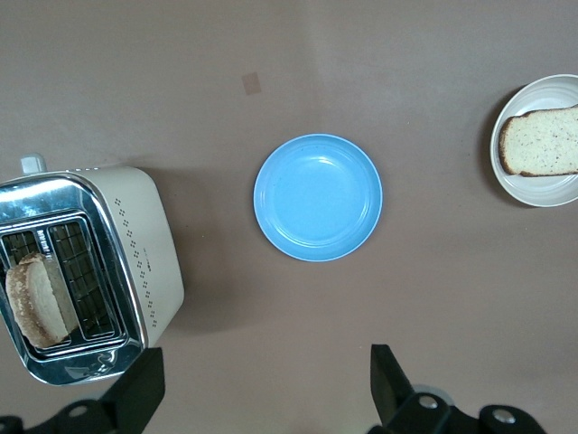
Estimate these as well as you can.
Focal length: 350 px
Camera distance of point (312, 221)? Measure in mm. Return JSON.
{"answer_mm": 561}

Need depth of point (318, 152) from the camera. Measure in mm. Return JSON.
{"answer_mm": 538}

Of point (521, 33) and point (83, 259), which one is farther from the camera? Return JSON.
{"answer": "point (521, 33)"}

Distance of point (146, 186) from the lens? Measure in mm. Return JSON.
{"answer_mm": 507}

What's the distance to point (358, 142) from the camera position? Measure in mm. Return JSON.
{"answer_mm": 549}

Where along the depth axis is point (428, 54), counting from the camera? Measure in mm. Return JSON.
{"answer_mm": 526}

Let me check the distance from point (428, 54) to point (358, 142). Measure in mm. Return JSON.
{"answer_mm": 166}

